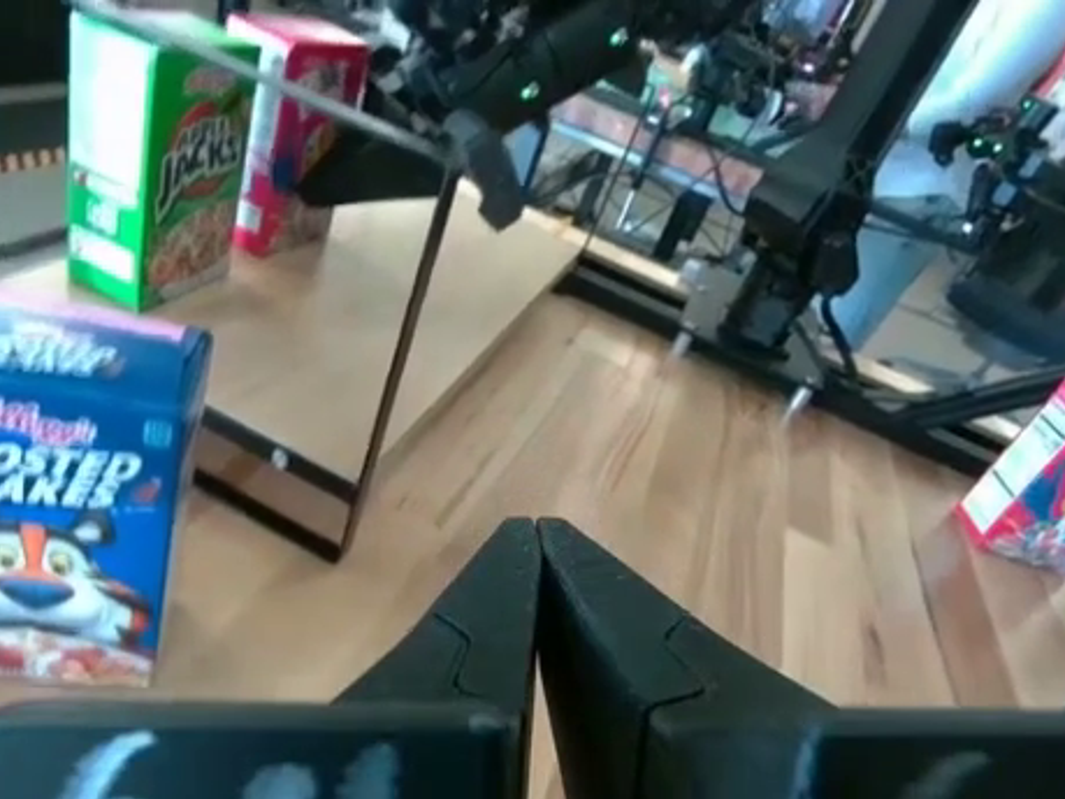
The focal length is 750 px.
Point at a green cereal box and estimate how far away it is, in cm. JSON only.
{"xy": [156, 105], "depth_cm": 30.4}
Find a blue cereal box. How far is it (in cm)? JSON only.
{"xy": [38, 391], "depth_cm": 18.4}
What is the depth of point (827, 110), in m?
0.56
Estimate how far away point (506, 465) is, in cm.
42.8
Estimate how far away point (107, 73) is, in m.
0.30
